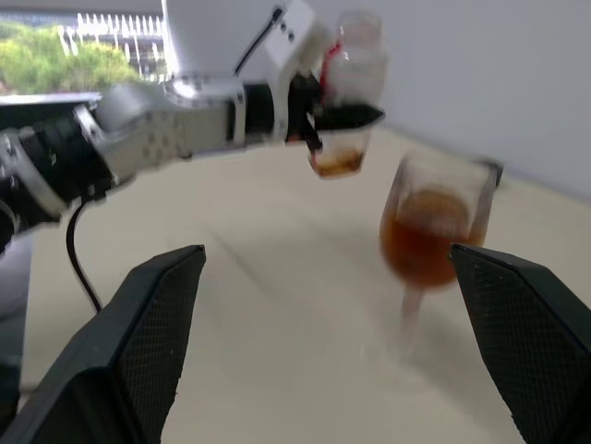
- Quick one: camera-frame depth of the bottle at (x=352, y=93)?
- 12.2 in
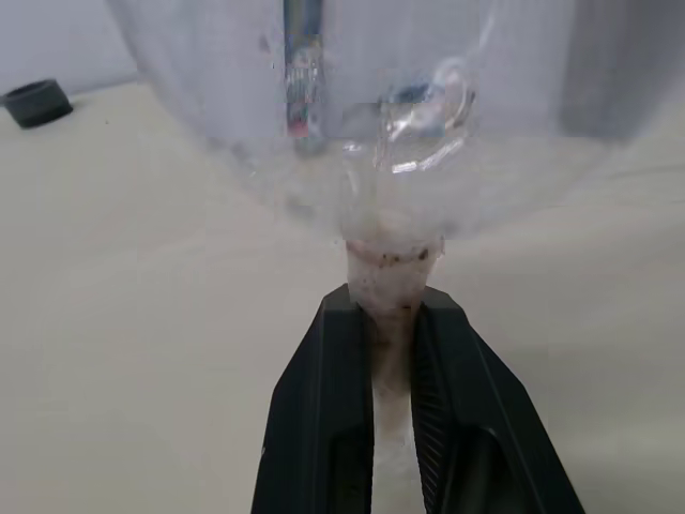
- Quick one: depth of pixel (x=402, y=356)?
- 3.3 in
